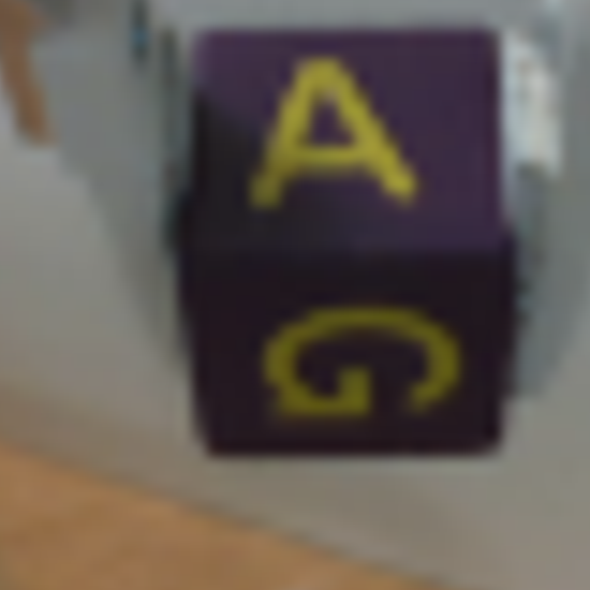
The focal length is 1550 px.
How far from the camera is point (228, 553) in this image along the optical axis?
1.936 ft

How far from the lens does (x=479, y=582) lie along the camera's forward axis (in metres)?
0.53

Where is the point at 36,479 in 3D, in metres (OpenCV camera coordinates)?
(-0.107, 0.077, 0.657)

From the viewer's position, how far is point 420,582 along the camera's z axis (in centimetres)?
55.3

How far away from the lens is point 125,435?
0.62m

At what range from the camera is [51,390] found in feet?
2.07

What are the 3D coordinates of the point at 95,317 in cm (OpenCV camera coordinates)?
(-7.3, 0.8, 58.0)

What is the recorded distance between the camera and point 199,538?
1.974ft

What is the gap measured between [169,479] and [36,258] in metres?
0.11

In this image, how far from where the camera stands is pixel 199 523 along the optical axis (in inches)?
23.97

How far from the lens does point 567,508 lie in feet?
1.58

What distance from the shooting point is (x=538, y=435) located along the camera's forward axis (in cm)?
47.0

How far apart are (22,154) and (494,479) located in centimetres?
19.7

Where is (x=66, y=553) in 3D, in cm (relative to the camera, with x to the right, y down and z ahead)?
(-8.9, 10.1, 61.4)
